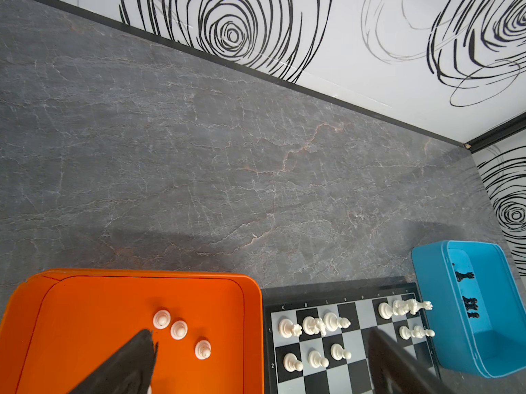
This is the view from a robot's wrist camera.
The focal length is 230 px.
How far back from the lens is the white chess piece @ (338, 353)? 26.7 cm
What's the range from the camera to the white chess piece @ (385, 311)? 31.5 cm
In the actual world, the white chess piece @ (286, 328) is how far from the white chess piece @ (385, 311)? 15.8 cm
